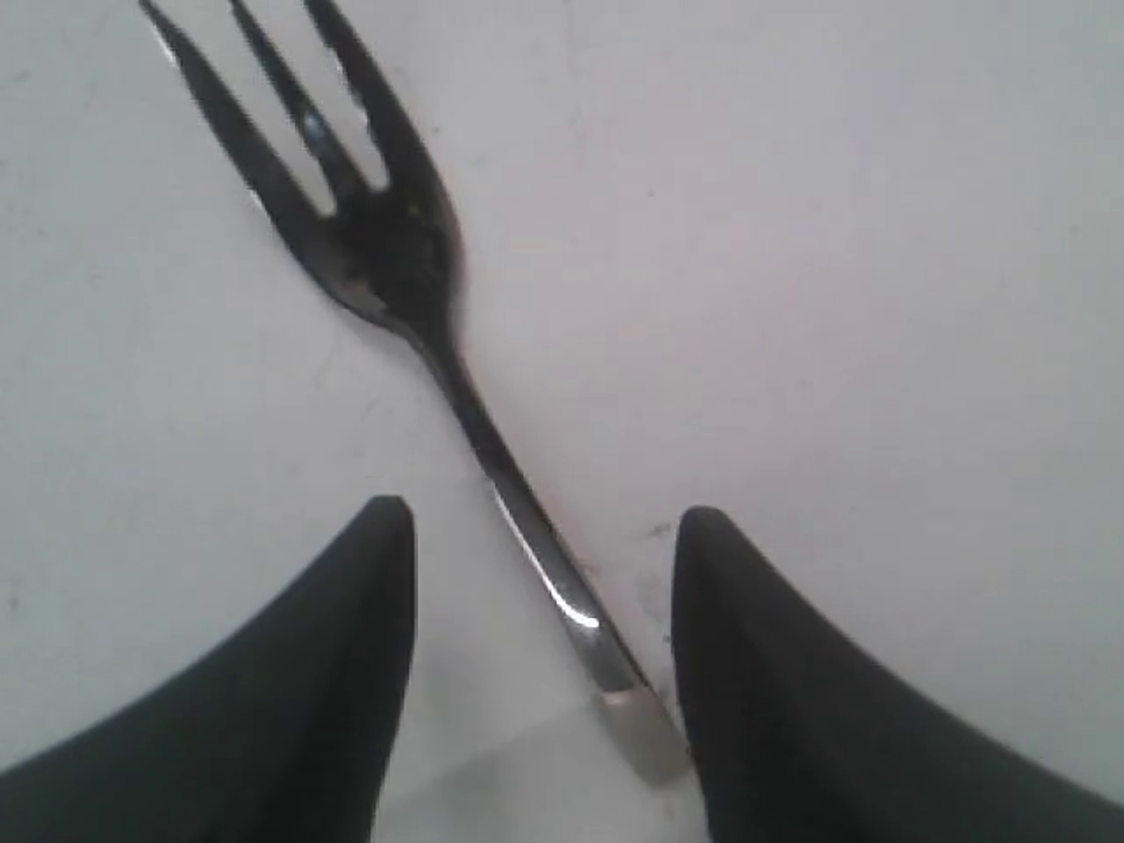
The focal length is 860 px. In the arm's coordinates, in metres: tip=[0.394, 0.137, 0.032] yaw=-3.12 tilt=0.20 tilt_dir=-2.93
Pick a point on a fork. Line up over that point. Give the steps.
Fork: at (396, 244)
Going straight down, the gripper lands at: (527, 528)
Gap right in the picture ≈ -0.019 m
Gap up in the picture ≈ 0.046 m
Picture right, in the arm's axes = (cos(yaw), sin(yaw)) = (cos(-3.12), sin(-3.12)) = (-1.000, -0.022)
Picture up, in the arm's axes = (-sin(yaw), cos(yaw)) = (0.022, -1.000)
Move = gap right * picture right + gap up * picture up = -0.019 * (-1.000, -0.022) + 0.046 * (0.022, -1.000) = (0.020, -0.046) m
Goal = tip + move = (0.394, 0.137) + (0.020, -0.046) = (0.414, 0.091) m
Distance to move = sqrt(0.020^2 + (-0.046)^2) = 0.050 m
Already lined up (within 0.02 m)? 0.050 >= 0.02, so no
